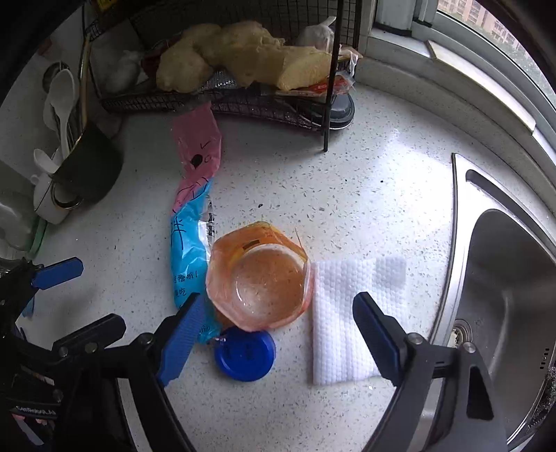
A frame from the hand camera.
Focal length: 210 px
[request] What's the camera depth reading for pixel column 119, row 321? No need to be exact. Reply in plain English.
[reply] It's 10 centimetres away.
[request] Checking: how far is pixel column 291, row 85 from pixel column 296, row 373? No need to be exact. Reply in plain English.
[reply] Close to 23 centimetres.
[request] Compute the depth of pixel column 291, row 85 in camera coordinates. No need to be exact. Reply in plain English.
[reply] About 14 centimetres.
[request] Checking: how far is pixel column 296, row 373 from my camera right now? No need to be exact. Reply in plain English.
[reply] It's 14 centimetres away.
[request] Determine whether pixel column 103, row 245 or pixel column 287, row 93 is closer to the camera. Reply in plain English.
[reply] pixel column 287, row 93
